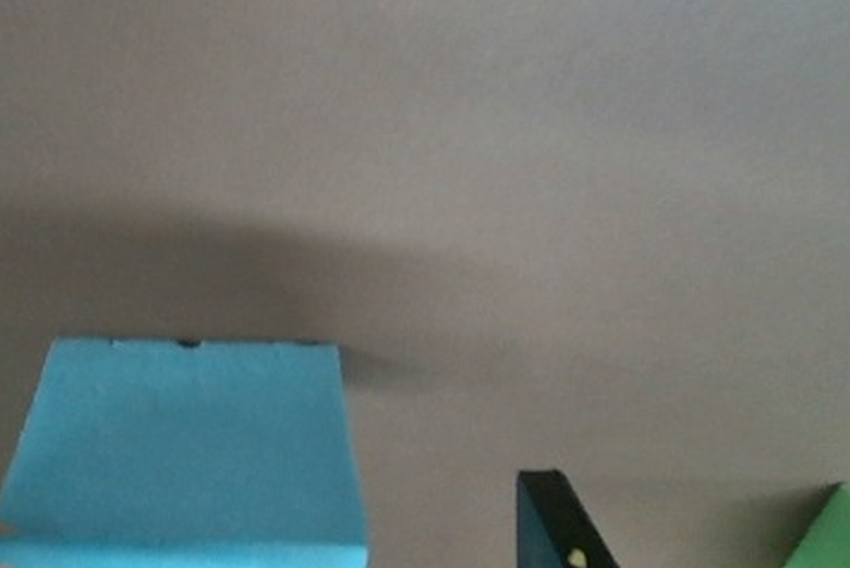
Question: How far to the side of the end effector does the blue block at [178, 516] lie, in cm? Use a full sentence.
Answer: To be in line with the blue block at [178, 516], the fingertips should slide 1.1 centimetres left.

